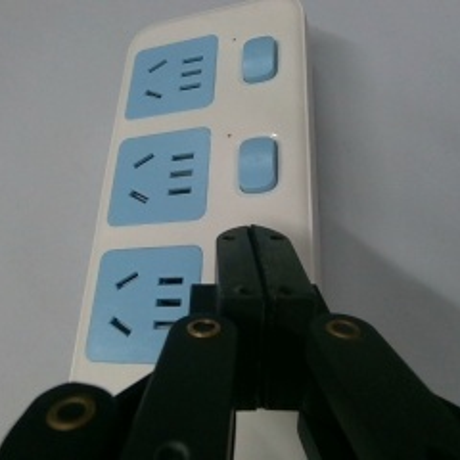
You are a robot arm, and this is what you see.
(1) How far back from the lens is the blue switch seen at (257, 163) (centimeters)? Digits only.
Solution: 12.6
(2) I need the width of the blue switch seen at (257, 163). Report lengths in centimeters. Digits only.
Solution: 1.2
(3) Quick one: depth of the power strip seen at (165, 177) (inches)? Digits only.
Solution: 5.4
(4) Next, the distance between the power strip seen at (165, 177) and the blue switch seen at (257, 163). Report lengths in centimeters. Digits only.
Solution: 3.1
